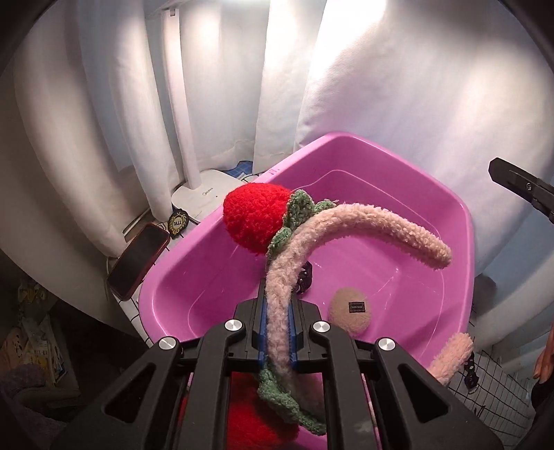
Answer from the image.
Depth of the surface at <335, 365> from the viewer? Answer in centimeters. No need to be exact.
6 centimeters
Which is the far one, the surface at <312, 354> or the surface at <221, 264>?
The surface at <221, 264>
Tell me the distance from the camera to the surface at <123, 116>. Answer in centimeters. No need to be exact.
22 centimeters
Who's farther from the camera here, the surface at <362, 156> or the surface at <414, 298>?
The surface at <362, 156>
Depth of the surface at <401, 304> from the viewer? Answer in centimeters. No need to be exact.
28 centimeters
